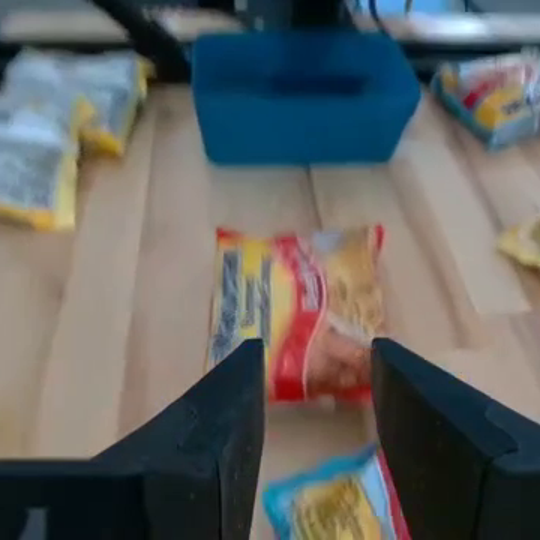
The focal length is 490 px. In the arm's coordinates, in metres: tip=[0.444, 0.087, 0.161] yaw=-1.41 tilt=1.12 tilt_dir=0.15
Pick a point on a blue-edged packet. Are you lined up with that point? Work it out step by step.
Blue-edged packet: pixel (324, 503)
Where the gripper would land, going straight down: below the picture
Offset right in the picture ≈ 0.014 m
Offset up in the picture ≈ 0.013 m
Picture right, in the arm's axes = (cos(yaw), sin(yaw)) = (cos(-1.41), sin(-1.41)) = (0.160, -0.987)
Picture up, in the arm's axes = (-sin(yaw), cos(yaw)) = (0.987, 0.160)
Move = offset right × picture right + offset up × picture up = 0.014 × (0.160, -0.987) + 0.013 × (0.987, 0.160) = (0.015, -0.012) m
Goal = tip + move = (0.444, 0.087) + (0.015, -0.012) = (0.459, 0.075) m
Distance to move = √(0.015² + (-0.012)²) = 0.019 m
Lined up (within 0.02 m)? 0.019 < 0.02, so yes
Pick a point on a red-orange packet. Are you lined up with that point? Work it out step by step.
Red-orange packet: pixel (299, 306)
Where the gripper would land, going straight down: below the picture
Offset right in the picture ≈ 0.004 m
Offset up in the picture ≈ 0.111 m
Picture right, in the arm's axes = (cos(yaw), sin(yaw)) = (cos(-1.41), sin(-1.41)) = (0.160, -0.987)
Picture up, in the arm's axes = (-sin(yaw), cos(yaw)) = (0.987, 0.160)
Move = offset right × picture right + offset up × picture up = 0.004 × (0.160, -0.987) + 0.111 × (0.987, 0.160) = (0.110, 0.014) m
Goal = tip + move = (0.444, 0.087) + (0.110, 0.014) = (0.554, 0.101) m
Distance to move = √(0.110² + 0.014²) = 0.111 m
Lined up (within 0.02 m)? 0.111 ≥ 0.02, so no
